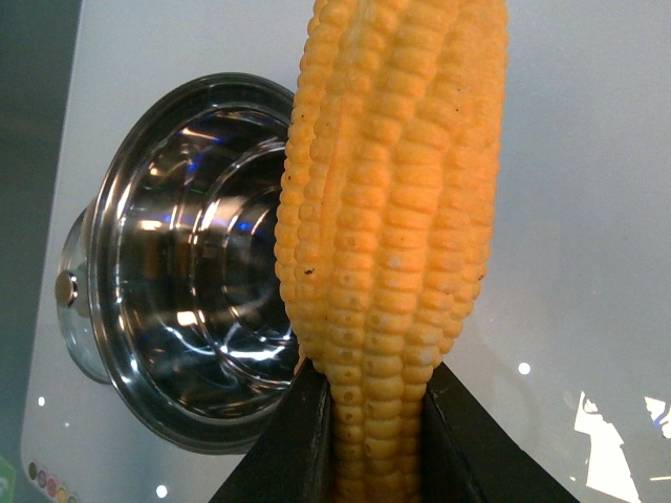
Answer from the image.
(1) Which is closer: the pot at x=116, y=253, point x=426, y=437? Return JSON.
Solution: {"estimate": "point x=426, y=437"}
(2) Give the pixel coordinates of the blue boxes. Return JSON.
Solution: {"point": null}
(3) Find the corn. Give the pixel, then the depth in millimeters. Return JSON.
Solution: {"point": [388, 232], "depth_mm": 75}
